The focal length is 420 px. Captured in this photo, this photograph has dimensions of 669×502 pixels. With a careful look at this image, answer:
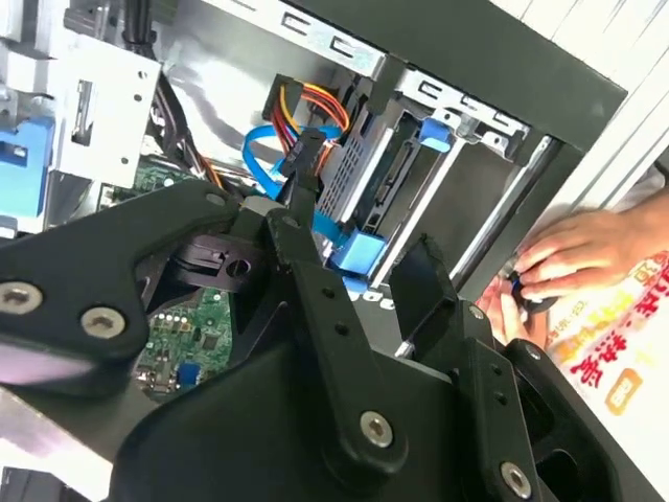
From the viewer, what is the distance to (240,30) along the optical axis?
313 millimetres

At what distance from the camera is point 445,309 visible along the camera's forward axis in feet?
0.404

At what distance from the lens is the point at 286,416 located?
0.066 metres

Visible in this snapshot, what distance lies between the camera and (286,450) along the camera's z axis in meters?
0.061

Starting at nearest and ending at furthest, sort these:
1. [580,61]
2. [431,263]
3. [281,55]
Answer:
[431,263] → [580,61] → [281,55]

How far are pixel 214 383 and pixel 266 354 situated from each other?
12 mm

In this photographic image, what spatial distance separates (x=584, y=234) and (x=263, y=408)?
0.489 metres

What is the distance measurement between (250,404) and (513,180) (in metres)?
0.221

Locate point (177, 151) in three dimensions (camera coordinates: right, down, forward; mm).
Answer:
(-104, -66, 277)

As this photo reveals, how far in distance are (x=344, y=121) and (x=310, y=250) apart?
187 millimetres

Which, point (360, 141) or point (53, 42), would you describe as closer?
point (53, 42)

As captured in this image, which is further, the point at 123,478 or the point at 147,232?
the point at 147,232

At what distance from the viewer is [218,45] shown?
315mm

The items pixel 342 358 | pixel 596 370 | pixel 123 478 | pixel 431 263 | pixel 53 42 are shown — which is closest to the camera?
pixel 123 478

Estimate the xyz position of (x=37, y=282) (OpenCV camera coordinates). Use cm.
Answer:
(-4.5, 0.5, 6.2)

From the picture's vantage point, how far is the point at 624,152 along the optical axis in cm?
46.0

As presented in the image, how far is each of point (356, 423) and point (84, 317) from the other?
0.143 ft

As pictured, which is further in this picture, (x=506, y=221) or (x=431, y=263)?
(x=506, y=221)

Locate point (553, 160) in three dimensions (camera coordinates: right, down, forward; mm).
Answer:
(122, -49, 228)

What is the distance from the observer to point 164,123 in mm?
246

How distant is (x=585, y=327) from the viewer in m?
0.697

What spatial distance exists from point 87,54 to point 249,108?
0.189m

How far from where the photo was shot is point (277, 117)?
0.666 ft
